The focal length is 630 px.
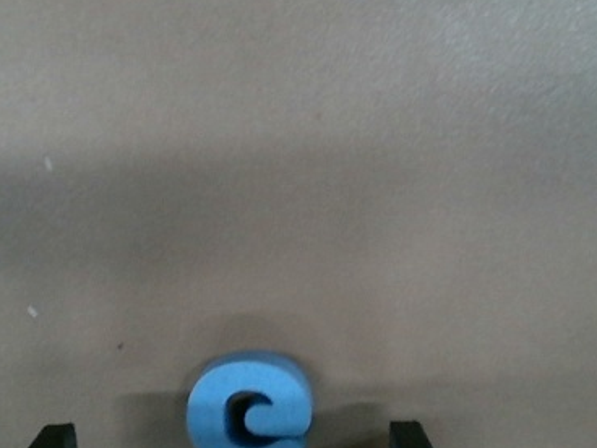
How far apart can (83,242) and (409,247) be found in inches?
3.25

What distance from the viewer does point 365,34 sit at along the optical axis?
0.149 meters

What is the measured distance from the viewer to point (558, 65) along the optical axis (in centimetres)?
15.0

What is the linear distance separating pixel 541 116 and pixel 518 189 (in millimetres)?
18

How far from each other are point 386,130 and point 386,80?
12mm

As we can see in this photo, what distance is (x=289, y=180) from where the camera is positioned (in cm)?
15.5

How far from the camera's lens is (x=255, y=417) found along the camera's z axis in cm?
15.9

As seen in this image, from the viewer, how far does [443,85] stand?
0.151 meters

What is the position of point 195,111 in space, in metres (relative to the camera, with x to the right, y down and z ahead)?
(-0.025, -0.028, 0.153)

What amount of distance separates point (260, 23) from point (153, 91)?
0.101 feet

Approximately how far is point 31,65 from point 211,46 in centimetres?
4.5

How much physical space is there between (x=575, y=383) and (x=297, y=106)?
0.100 meters

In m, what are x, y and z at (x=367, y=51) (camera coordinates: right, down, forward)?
(0.016, -0.041, 0.150)

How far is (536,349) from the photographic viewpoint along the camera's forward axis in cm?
16.1

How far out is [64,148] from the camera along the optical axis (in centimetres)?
15.5

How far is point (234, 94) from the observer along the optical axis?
152 millimetres

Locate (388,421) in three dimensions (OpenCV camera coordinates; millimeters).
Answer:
(23, 51, 165)

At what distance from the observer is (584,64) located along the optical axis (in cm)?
15.0
